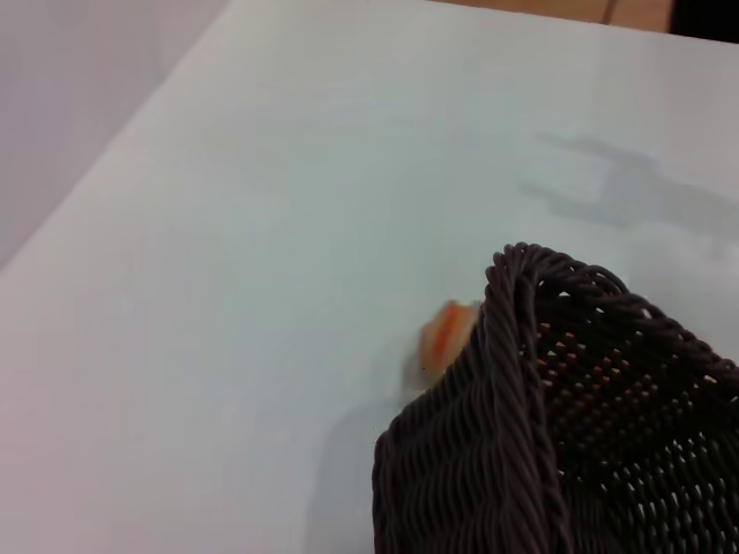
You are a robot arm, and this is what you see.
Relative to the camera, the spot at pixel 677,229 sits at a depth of 50.1 cm.
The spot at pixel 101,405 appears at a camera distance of 41.6 cm.
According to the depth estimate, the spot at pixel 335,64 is 65.0 cm from the camera.
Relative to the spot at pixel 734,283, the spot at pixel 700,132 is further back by 10.5 cm.
